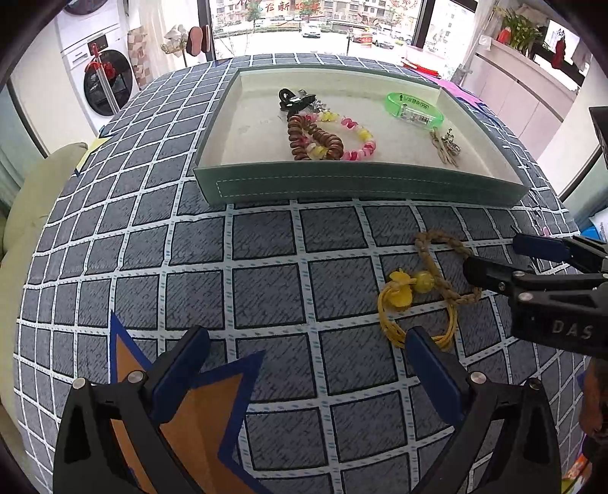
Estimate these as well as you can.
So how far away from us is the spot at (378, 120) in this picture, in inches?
8
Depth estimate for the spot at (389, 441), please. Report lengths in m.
0.09
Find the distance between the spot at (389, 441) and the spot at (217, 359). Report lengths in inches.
4
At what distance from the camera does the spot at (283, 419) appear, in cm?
9
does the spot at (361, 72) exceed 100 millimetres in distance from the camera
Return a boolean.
True
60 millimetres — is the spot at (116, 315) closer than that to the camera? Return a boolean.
False
